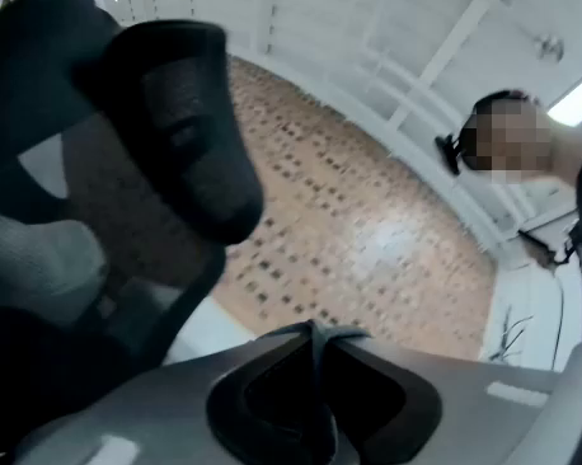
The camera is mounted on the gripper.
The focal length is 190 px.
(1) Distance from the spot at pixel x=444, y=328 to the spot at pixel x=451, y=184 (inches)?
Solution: 51 inches
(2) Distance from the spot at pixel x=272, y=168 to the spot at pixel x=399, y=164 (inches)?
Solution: 46 inches
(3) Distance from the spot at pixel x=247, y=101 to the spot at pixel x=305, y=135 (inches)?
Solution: 22 inches
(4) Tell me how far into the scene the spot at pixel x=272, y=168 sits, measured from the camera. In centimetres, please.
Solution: 119 centimetres
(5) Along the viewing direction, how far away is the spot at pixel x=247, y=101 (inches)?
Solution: 54 inches
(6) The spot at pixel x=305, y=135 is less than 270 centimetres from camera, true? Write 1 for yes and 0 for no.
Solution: 1
